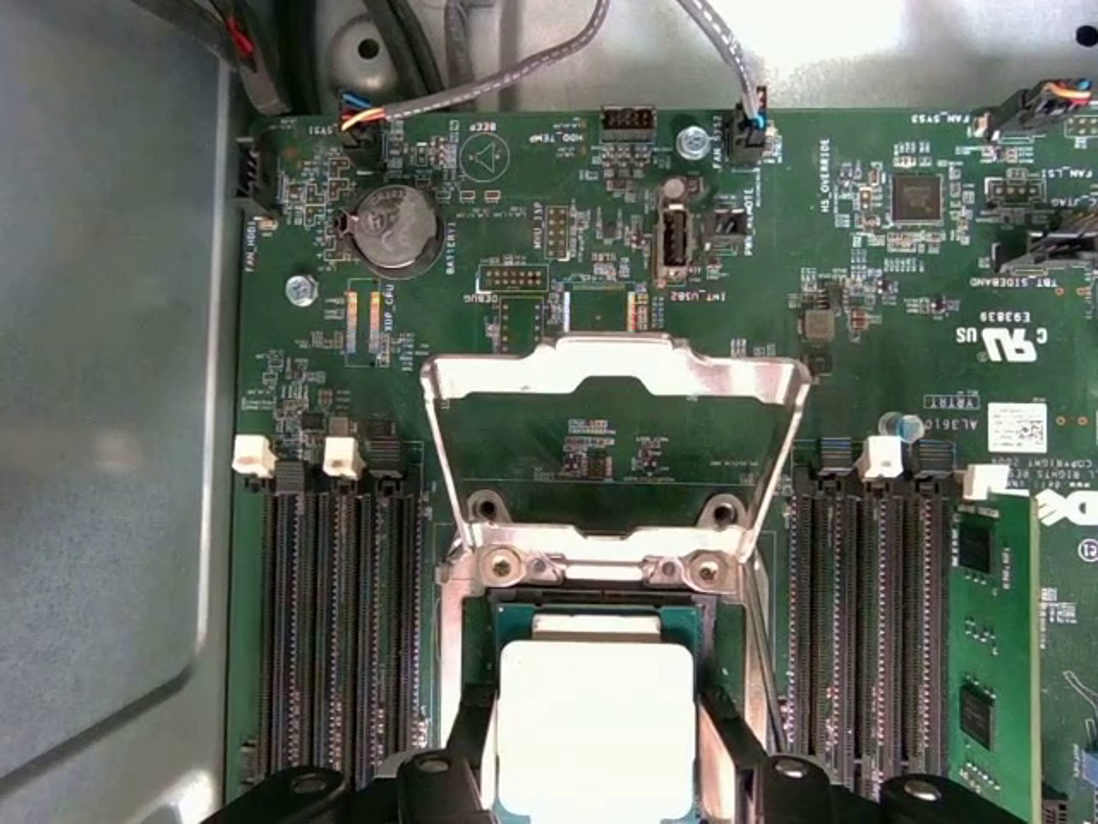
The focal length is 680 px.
### Want the green motherboard seen at column 848, row 253 closer to the image centre? Push it from which side, right or left?
right

### If you stood opposite the camera facing the lens, which side is the green motherboard seen at column 848, row 253 on, left or right?
left

### Suppose you stand behind the camera facing the same way. Which shoulder, left or right, is the chip seen at column 917, row 193 closer to?
right

